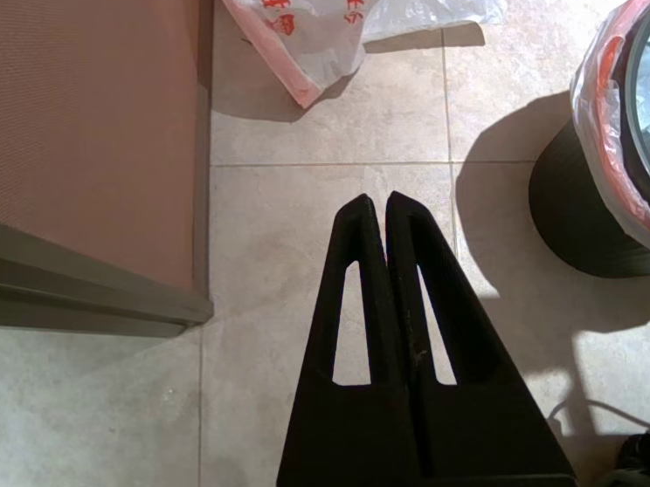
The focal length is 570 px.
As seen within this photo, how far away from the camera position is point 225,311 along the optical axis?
695 millimetres

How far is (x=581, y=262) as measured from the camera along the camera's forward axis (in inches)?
26.31

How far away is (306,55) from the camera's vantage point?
0.64 metres

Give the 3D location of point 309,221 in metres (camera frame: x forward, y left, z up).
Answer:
(0.721, 0.020, 0.029)

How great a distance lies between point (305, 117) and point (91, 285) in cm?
49.2

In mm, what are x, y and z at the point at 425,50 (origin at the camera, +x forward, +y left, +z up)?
(781, -136, 264)

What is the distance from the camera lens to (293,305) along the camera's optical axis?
697 millimetres

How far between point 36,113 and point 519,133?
631 mm

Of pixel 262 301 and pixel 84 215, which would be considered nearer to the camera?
pixel 84 215

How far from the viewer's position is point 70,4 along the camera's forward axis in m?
0.30

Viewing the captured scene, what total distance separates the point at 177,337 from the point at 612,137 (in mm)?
506

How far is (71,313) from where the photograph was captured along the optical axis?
37.1cm

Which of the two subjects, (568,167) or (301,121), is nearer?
(568,167)

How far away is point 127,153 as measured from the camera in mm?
402

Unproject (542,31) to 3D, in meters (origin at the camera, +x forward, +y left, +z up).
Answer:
(0.789, -0.300, 0.293)

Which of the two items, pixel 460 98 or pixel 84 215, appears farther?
pixel 460 98

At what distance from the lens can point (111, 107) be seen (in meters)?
0.37

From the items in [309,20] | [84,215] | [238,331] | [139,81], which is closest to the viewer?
[84,215]

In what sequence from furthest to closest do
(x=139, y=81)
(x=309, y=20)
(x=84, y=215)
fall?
(x=309, y=20) > (x=139, y=81) > (x=84, y=215)

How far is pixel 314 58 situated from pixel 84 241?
0.41m

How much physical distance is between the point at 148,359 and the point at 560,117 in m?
0.61

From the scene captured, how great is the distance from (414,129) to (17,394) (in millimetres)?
584

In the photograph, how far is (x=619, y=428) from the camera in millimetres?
672
